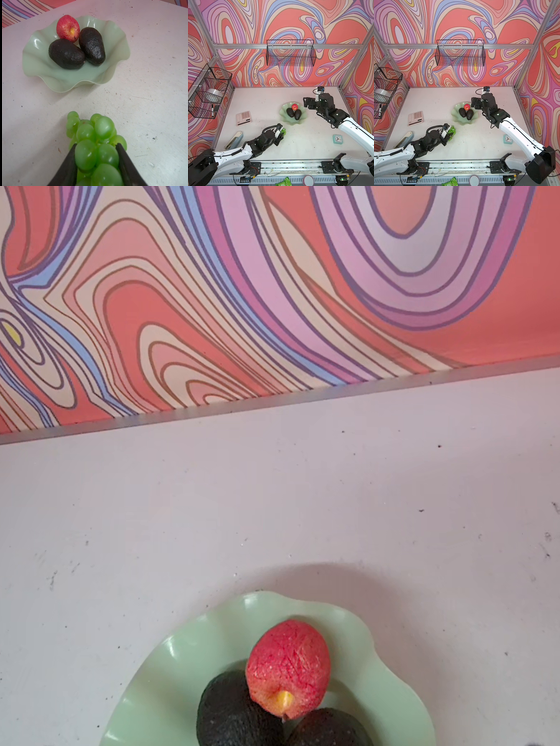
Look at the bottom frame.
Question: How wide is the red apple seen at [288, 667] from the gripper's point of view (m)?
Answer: 0.054

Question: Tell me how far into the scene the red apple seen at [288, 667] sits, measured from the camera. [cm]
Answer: 30.7

